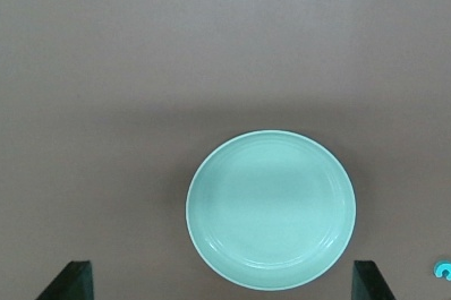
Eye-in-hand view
Quick check: the green plate wider than 0.1 metres? (Y/N) Y
